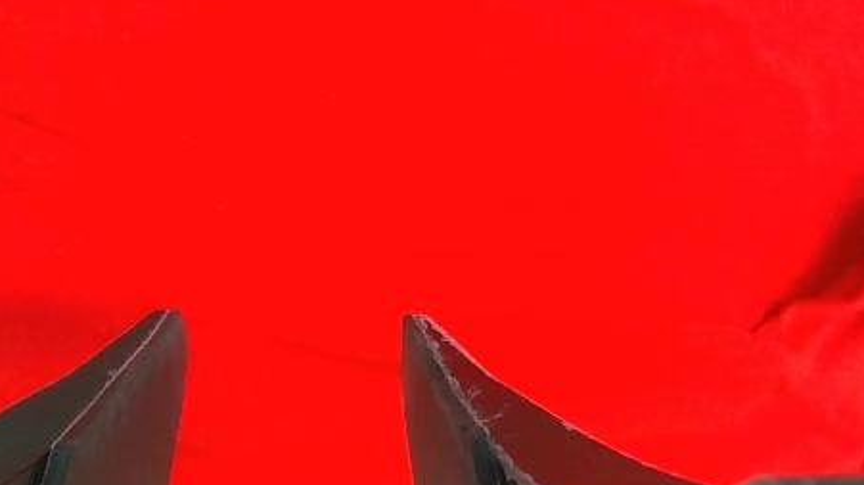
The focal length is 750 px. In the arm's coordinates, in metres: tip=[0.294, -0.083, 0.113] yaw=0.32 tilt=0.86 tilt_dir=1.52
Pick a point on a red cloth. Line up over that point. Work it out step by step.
Red cloth: at (301, 43)
Going straight down, the gripper lands at: (181, 261)
Gap right in the picture: about 0.042 m
Gap up in the picture: about 0.072 m
Picture right, in the arm's axes = (cos(yaw), sin(yaw)) = (cos(0.32), sin(0.32)) = (0.949, 0.315)
Picture up, in the arm's axes = (-sin(yaw), cos(yaw)) = (-0.315, 0.949)
Move = gap right * picture right + gap up * picture up = 0.042 * (0.949, 0.315) + 0.072 * (-0.315, 0.949) = (0.017, 0.082) m
Target = tip + move = (0.294, -0.083) + (0.017, 0.082) = (0.311, -0.001) m
Distance to move = sqrt(0.017^2 + 0.082^2) = 0.084 m
Lined up to begin with (within 0.02 m)? 0.084 >= 0.02, so no
